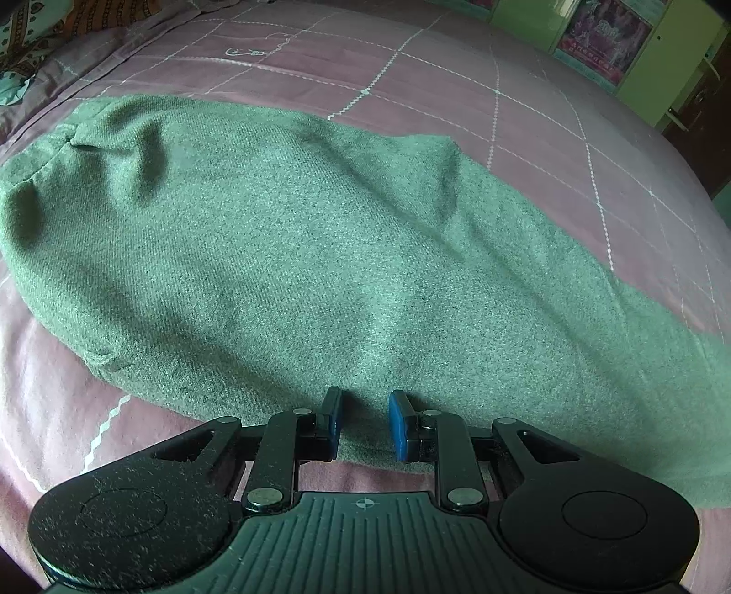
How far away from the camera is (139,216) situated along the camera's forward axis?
169mm

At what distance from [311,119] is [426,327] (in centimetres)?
18.8

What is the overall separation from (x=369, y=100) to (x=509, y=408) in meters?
0.310

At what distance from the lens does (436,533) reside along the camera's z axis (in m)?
0.052

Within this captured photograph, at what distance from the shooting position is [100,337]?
0.123 metres

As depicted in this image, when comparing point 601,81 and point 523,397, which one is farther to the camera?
point 601,81

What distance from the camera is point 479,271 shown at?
19.3 cm

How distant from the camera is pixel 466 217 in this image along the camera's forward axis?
0.227 metres

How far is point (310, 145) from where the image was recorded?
212 millimetres

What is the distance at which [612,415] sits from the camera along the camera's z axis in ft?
0.548

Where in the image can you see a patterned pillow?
(28, 46)

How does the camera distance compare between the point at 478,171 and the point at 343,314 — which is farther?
the point at 478,171

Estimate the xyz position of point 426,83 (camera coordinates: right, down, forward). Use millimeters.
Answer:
(76, -293, 350)

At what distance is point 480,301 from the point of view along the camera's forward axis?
7.10 inches

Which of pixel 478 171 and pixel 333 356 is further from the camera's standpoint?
pixel 478 171

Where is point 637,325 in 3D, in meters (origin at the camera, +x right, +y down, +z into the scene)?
(0.224, 0.005, 0.217)

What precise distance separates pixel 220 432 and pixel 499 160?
32.8cm

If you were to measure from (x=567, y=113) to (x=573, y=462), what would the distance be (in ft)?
2.055

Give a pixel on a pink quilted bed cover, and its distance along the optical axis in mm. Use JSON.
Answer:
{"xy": [457, 69], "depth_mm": 404}
